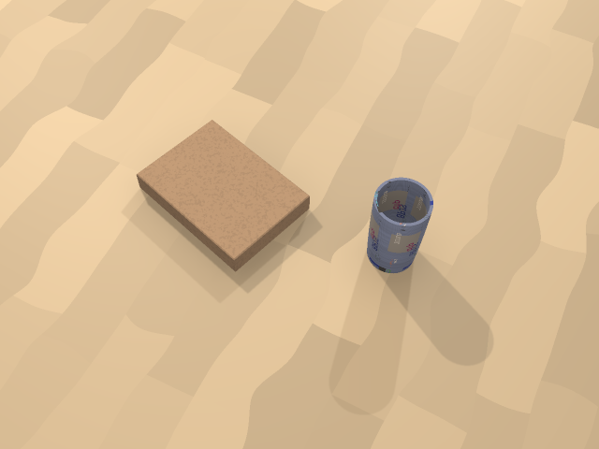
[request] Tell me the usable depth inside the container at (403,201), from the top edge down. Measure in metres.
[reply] 0.063 meters
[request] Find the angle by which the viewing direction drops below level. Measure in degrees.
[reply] 57°
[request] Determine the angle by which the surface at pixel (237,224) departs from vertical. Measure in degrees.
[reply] 90°
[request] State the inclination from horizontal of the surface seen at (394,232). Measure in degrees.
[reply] 90°
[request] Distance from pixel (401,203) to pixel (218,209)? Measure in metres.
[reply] 0.133 meters
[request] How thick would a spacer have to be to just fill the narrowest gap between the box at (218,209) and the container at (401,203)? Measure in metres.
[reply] 0.053 meters
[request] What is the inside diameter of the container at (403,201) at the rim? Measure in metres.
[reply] 0.035 meters
